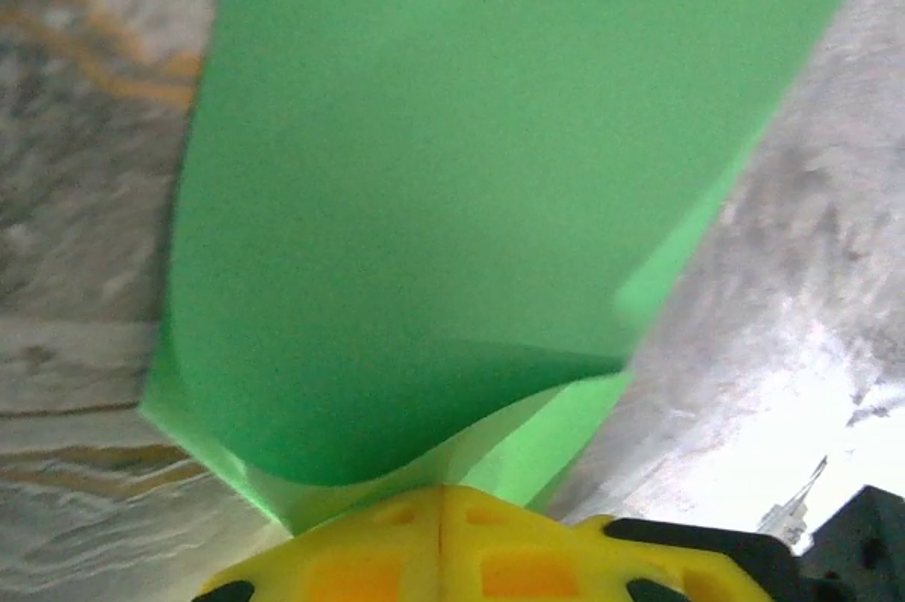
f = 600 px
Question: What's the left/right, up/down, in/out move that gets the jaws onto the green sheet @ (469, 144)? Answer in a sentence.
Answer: Head 0.1 inches to the right, 2.3 inches up and 0.0 inches forward.

